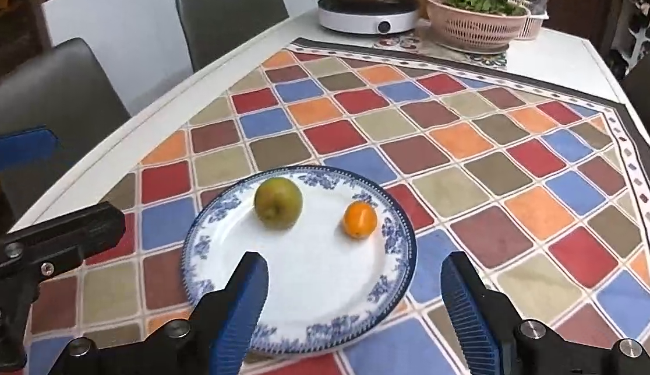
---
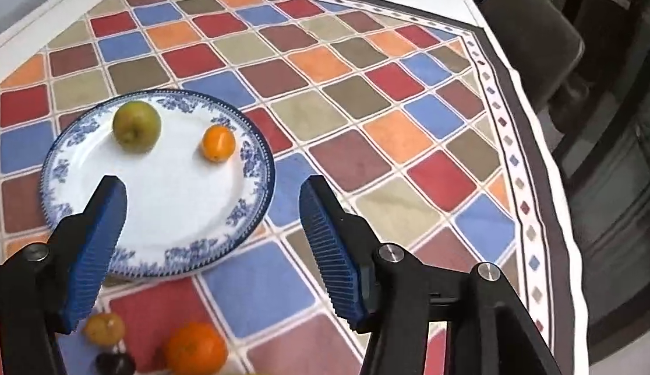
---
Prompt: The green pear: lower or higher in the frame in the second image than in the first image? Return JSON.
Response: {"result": "higher"}

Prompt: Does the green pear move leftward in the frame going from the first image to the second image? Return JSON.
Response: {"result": "yes"}

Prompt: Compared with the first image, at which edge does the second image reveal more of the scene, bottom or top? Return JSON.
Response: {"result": "bottom"}

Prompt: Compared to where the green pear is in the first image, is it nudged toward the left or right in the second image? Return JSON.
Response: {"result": "left"}

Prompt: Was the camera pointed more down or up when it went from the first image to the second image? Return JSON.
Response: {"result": "down"}

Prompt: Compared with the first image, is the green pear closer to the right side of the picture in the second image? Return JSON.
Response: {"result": "no"}

